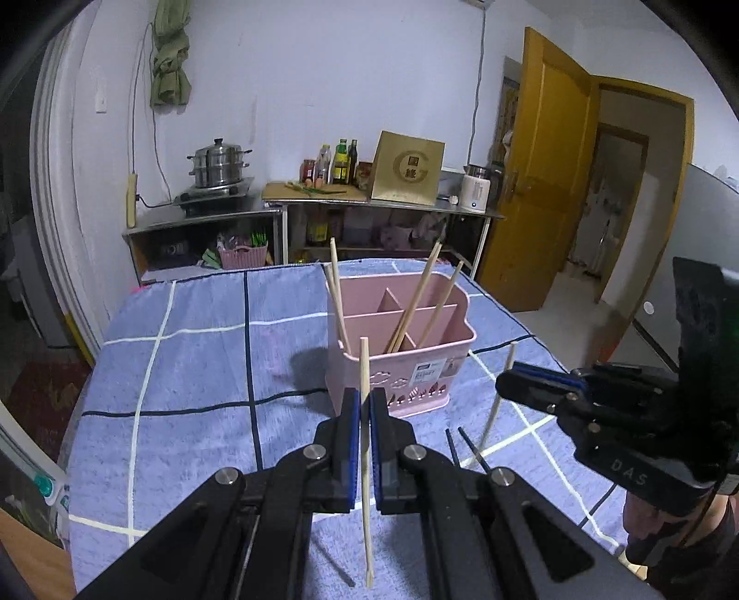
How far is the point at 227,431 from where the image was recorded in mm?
276

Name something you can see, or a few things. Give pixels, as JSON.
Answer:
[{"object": "pink caddy", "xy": [461, 340]}]

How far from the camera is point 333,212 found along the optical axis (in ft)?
4.742

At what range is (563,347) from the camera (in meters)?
1.657

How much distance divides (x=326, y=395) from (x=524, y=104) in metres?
1.669

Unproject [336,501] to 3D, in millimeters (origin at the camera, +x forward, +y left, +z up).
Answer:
(67, 8, -49)

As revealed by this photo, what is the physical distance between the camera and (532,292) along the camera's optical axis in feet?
6.146

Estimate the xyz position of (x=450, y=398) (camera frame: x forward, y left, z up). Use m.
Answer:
(0.355, -0.110, -0.099)

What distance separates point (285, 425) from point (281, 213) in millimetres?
997

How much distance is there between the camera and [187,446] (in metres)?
0.249

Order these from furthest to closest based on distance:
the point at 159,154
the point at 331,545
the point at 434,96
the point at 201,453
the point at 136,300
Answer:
the point at 434,96
the point at 159,154
the point at 136,300
the point at 201,453
the point at 331,545

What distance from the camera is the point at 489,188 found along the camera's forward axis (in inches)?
47.34

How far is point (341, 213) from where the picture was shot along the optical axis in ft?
4.789

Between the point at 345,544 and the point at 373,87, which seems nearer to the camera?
the point at 345,544

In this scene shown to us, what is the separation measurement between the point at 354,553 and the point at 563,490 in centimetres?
25.8

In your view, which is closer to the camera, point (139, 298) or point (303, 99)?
point (139, 298)

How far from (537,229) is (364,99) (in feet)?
4.336

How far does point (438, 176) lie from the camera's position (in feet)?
3.698
